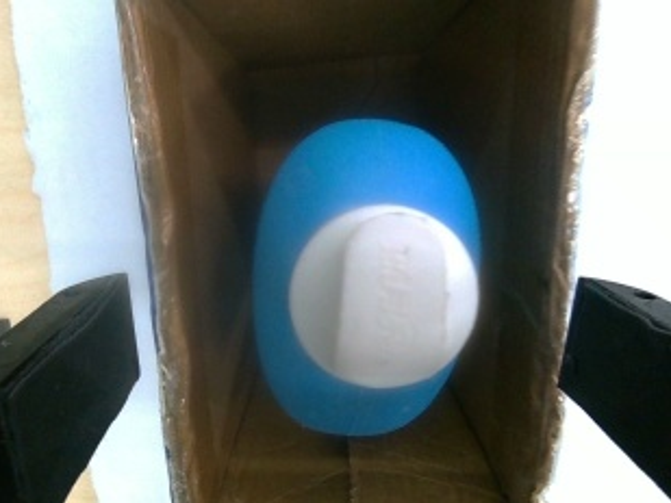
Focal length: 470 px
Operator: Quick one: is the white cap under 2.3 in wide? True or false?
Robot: True.
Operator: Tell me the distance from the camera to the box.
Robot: Judging by eye, the box is 5.3 in from the camera.
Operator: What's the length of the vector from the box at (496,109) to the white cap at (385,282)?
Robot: The 3D distance between the box at (496,109) and the white cap at (385,282) comes to 3.5 in.
